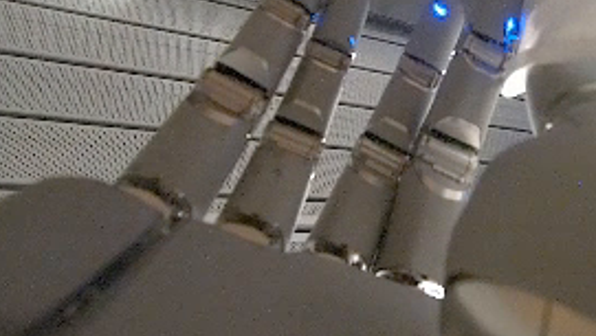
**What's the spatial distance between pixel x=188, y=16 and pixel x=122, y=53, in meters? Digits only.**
0.253

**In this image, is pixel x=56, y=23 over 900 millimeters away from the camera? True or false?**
true

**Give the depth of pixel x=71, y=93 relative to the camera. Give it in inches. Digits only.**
58.3

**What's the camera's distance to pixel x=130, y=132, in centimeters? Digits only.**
148.4

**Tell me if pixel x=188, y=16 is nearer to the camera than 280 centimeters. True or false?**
true

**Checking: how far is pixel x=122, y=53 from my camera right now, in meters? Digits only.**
1.583

